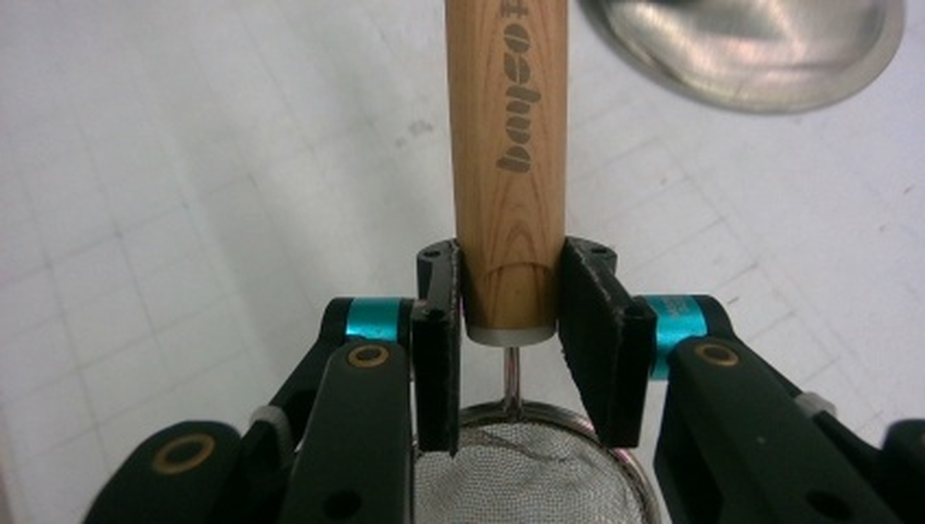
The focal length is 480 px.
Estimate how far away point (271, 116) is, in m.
0.179
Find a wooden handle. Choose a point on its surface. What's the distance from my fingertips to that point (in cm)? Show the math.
Where the fingertips would meet: at (499, 297), depth ≈ 11.2 cm
Wooden handle: at (505, 33), depth ≈ 8.2 cm
Forward = object depth - fingertip depth = 8.2 - 11.2 = -3.0 cm
Right of the fingertips ≈ -0.1 cm
Down from the fingertips ≈ -4.8 cm
Straight-line distance = √(forward² + right² + down²) = √((-3.0)² + (-0.1)² + (-4.8)²) = 5.7 cm
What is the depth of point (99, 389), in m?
0.144
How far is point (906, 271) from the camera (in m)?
0.165
